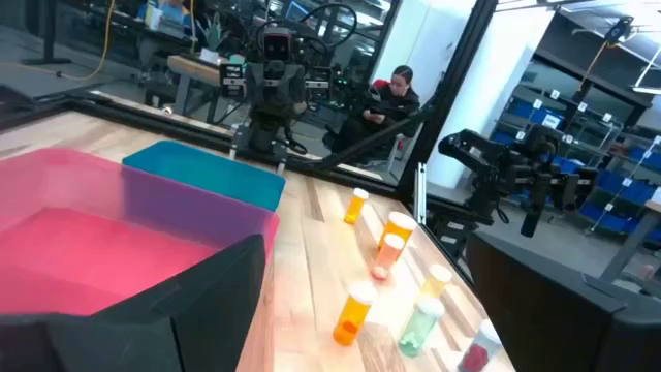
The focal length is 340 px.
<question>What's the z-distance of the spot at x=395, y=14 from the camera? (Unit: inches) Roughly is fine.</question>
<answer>141 in</answer>
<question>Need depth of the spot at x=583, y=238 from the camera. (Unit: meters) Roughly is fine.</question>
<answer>3.75 m</answer>
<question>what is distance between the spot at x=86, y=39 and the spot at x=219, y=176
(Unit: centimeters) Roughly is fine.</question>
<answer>371 cm</answer>
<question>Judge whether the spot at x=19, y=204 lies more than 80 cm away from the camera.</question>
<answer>No</answer>
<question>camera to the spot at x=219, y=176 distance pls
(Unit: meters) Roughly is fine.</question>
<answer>0.50 m</answer>
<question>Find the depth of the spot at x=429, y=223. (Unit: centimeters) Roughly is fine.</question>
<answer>88 cm</answer>
